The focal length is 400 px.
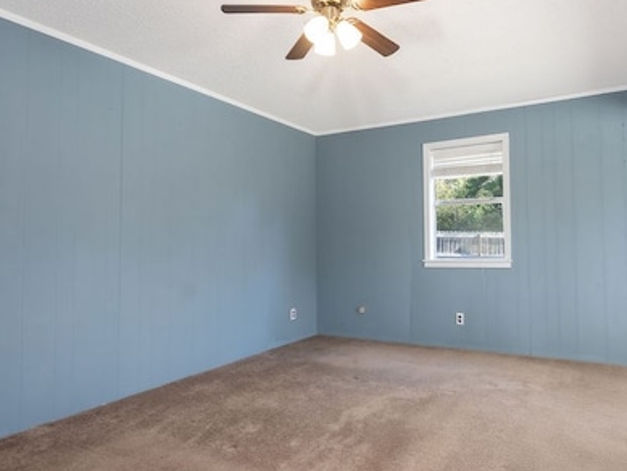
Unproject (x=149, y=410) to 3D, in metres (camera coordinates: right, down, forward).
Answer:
(-1.09, 1.20, 3.06)

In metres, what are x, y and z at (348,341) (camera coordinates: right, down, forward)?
(0.46, 1.23, 4.77)

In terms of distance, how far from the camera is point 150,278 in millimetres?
3497

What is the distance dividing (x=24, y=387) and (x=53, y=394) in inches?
7.1

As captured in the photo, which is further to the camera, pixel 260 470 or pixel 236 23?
pixel 236 23

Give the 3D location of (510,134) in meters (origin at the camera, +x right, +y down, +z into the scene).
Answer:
(2.06, -1.05, 3.85)

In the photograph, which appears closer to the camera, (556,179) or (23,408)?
(23,408)

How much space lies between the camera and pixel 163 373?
3573mm

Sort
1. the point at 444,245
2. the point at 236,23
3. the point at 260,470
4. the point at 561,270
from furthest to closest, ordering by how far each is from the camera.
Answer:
the point at 444,245 → the point at 561,270 → the point at 236,23 → the point at 260,470

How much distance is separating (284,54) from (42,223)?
198 cm

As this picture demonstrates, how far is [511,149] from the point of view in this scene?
3.84 meters

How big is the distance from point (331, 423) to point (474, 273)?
2299mm

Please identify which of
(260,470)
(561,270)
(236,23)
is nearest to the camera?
(260,470)

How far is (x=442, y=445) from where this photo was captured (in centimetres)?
224

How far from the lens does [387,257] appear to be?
15.4ft

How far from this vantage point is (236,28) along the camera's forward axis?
8.85ft

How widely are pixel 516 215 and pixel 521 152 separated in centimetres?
65

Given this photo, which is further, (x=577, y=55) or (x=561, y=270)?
(x=561, y=270)

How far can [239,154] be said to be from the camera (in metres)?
4.25

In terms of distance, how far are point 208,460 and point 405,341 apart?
2740mm

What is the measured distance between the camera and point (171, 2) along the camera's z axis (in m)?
2.47

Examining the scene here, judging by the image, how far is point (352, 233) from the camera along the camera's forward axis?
4.96 meters

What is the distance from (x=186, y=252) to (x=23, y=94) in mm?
1562
